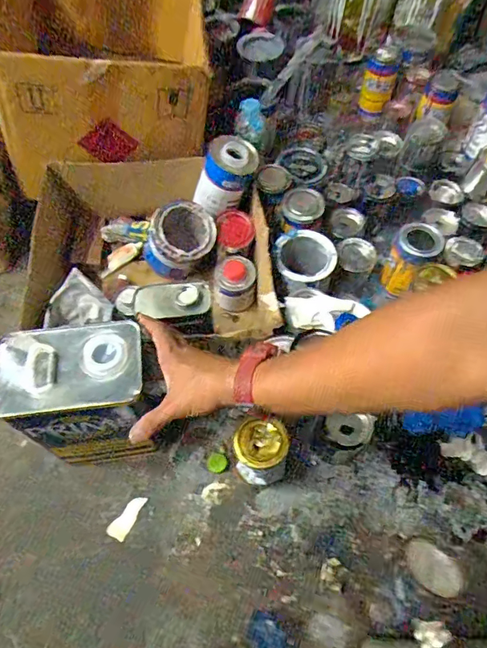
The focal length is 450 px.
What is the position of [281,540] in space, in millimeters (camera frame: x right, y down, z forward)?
(56, 315, 658)

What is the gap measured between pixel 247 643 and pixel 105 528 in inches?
9.85

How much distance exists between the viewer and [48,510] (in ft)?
2.199

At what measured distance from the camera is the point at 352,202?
0.851 metres

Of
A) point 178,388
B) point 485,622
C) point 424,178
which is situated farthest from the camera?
point 424,178

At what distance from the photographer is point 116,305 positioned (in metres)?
0.705

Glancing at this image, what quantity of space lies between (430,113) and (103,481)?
3.210ft

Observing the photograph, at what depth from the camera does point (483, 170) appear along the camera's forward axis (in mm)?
832

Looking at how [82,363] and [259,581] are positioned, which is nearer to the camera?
[82,363]

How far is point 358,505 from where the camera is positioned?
681mm

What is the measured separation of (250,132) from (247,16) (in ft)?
1.308

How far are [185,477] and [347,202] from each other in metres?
0.573

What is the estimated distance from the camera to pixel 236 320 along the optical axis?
2.722ft

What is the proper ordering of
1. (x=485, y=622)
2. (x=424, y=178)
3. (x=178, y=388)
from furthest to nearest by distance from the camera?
(x=424, y=178), (x=485, y=622), (x=178, y=388)

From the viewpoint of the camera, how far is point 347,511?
0.675 m

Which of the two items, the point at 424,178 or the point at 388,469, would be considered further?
the point at 424,178

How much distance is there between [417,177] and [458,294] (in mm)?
688

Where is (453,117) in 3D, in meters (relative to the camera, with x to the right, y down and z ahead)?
(0.465, -0.460, 1.002)

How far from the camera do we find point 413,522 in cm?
66.8

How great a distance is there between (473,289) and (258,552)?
50.6 centimetres

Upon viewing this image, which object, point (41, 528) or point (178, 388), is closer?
point (178, 388)

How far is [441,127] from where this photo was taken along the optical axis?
89.6 cm

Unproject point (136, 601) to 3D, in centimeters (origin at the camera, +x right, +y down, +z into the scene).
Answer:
(-14.4, 37.5, 61.0)
